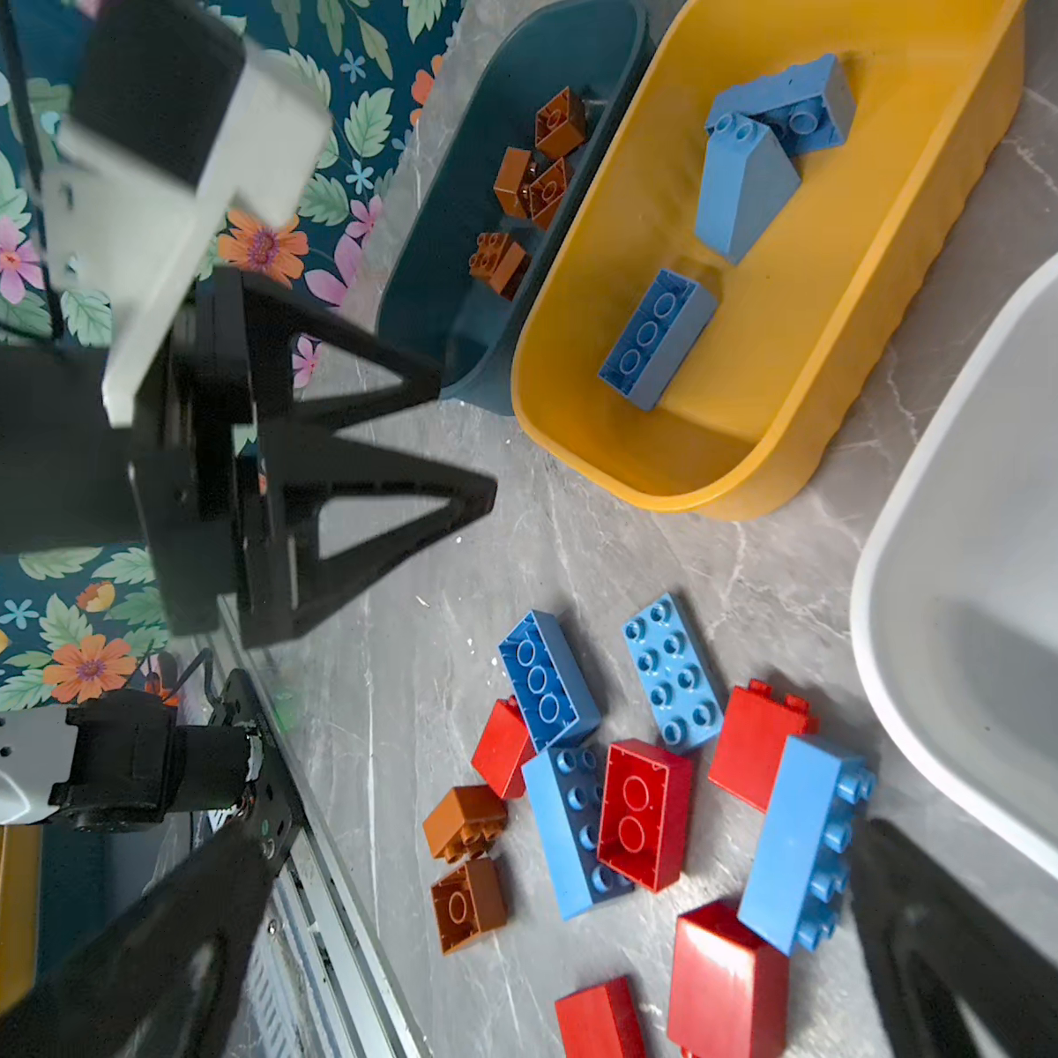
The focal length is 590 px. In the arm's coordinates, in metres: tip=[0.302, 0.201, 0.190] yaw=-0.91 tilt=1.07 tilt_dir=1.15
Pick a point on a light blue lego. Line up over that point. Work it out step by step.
Light blue lego: pixel (797, 879)
Where the gripper would land: (858, 827)
Error right in the image ≈ -0.015 m
Error up in the image ≈ -0.014 m
Image right, in the arm's axes = (cos(yaw), sin(yaw)) = (cos(-0.91), sin(-0.91)) = (0.614, -0.790)
Image up, in the arm's axes = (-sin(yaw), cos(yaw)) = (0.790, 0.614)
Move = error right * image right + error up * image up = -0.015 * (0.614, -0.790) + (-0.014) * (0.790, 0.614) = (-0.020, 0.003) m
New position = tip + move = (0.302, 0.201) + (-0.020, 0.003) = (0.282, 0.204) m
Length of the move = sqrt((-0.020)^2 + 0.003^2) = 0.02022 m
Already lined up (within 0.02 m)? 0.02022 >= 0.02, so no
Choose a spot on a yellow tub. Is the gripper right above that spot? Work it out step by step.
Yellow tub: pixel (656, 453)
Where the gripper would land: (858, 827)
Error right in the image ≈ -0.064 m
Error up in the image ≈ 0.165 m
Image right, in the arm's axes = (cos(yaw), sin(yaw)) = (cos(-0.91), sin(-0.91)) = (0.614, -0.790)
Image up, in the arm's axes = (-sin(yaw), cos(yaw)) = (0.790, 0.614)
Move = error right * image right + error up * image up = -0.064 * (0.614, -0.790) + 0.165 * (0.790, 0.614) = (0.091, 0.152) m
New position = tip + move = (0.302, 0.201) + (0.091, 0.152) = (0.393, 0.353) m
Length of the move = sqrt(0.091^2 + 0.152^2) = 0.177 m
Lined up (within 0.02 m)? 0.177 >= 0.02, so no
